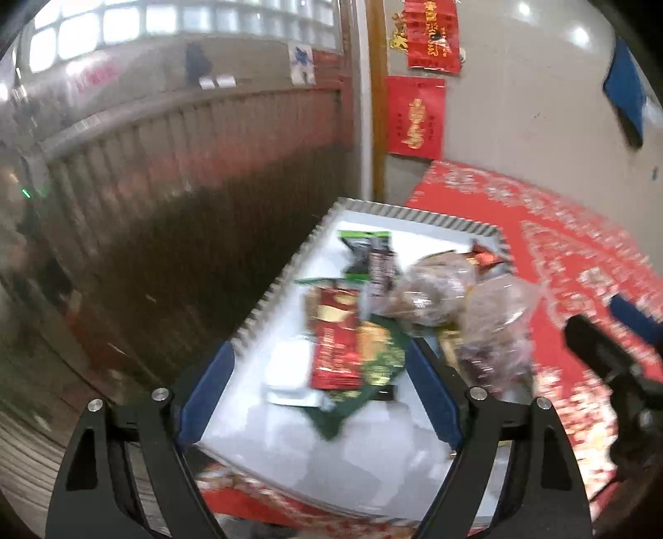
How far back from the lens is the point at column 494, row 319, in millimeters? Answer in a sentence. -> The camera sees the point at column 494, row 319 at a depth of 118 millimetres.
How far back from the lens is the point at column 469, row 290, in millimeters? Answer in a sentence. -> The camera sees the point at column 469, row 290 at a depth of 150 millimetres.
How far back from the lens is the point at column 323, row 459, in millimeters? Answer in a sentence. -> The camera sees the point at column 323, row 459 at a depth of 138 millimetres.
